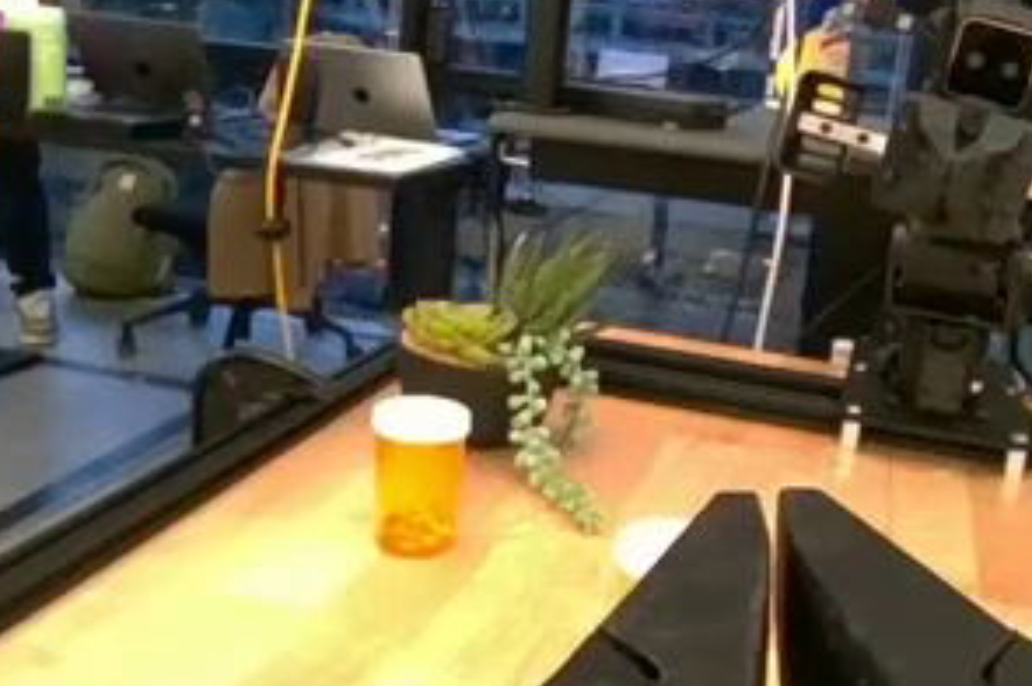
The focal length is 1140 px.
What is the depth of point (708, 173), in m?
1.150
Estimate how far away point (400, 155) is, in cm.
220.5
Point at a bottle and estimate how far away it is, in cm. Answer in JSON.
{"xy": [414, 470], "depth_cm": 53.5}
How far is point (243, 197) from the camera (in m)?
2.918
